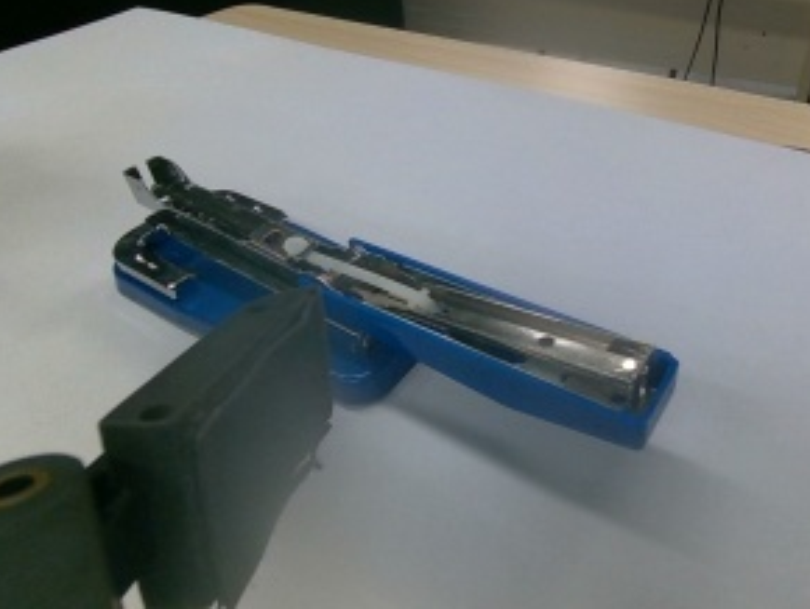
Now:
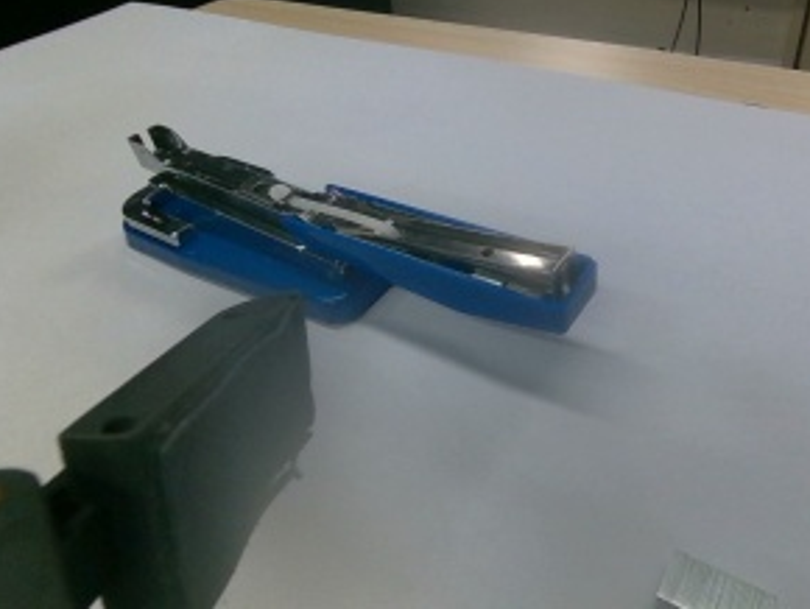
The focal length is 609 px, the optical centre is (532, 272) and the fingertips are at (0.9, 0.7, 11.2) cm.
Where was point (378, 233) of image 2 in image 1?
[412, 305]
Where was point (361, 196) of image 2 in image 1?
[390, 256]
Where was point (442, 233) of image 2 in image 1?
[487, 310]
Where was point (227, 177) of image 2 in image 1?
[235, 222]
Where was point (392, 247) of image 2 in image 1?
[429, 325]
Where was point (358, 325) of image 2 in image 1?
[383, 407]
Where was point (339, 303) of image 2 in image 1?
[361, 381]
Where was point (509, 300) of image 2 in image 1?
[575, 404]
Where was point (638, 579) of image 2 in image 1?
out of view
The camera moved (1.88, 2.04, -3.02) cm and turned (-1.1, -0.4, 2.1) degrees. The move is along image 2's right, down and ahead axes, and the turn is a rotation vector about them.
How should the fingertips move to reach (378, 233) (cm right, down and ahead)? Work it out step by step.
In image 1: (412, 305)
Lens distortion: small
With the camera's turn undone = (412, 305) rotated by (1.1, 0.4, -2.1) degrees = (418, 298)
Shift in y = 298 − 233 = 65 px
Pixels from centre = 298 − 272 = 26 px
Depth = (focal length × move down − pixels from centre × move ahead) ÷ shift = (609 × 2.04 − 26 × (-3.02)) ÷ 65 = (1242.36 − (-78.52)) ÷ 65 = 1320.88 ÷ 65 = 20.3 cm
Right of the camera = (x − centre x) × depth ÷ focal length = (378 − 532) × 20.3 ÷ 609 = -5.1 cm
Down from the camera = (y − centre y) × depth ÷ focal length = (233 − 272) × 20.3 ÷ 609 = -1.3 cm
Offset = (right, down, depth) − fingertips = (-5.1, -1.3, 20.3) − (0.9, 0.7, 11.2) = (-6.0, -2.0, 9.1) cm
Between the fingers? no
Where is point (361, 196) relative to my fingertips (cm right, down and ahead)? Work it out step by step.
In image 1: (390, 256)
Lens distortion: small
With the camera's turn undone = (390, 256) rotated by (1.1, 0.4, -2.1) degrees = (394, 249)
Shift in y = 249 − 196 = 53 px
Pixels from centre = 249 − 272 = -23 px
Depth = (focal length × move down − pixels from centre × move ahead) ÷ shift = (609 × 2.04 − (-23) × (-3.02)) ÷ 53 = (1242.36 − 69.46) ÷ 53 = 1172.9 ÷ 53 = 22.1 cm
Right of the camera = (x − centre x) × depth ÷ focal length = (361 − 532) × 22.1 ÷ 609 = -6.2 cm
Down from the camera = (y − centre y) × depth ÷ focal length = (196 − 272) × 22.1 ÷ 609 = -2.8 cm
Offset = (right, down, depth) − fingertips = (-6.2, -2.8, 22.1) − (0.9, 0.7, 11.2) = (-7.1, -3.5, 10.9) cm
Between the fingers? no
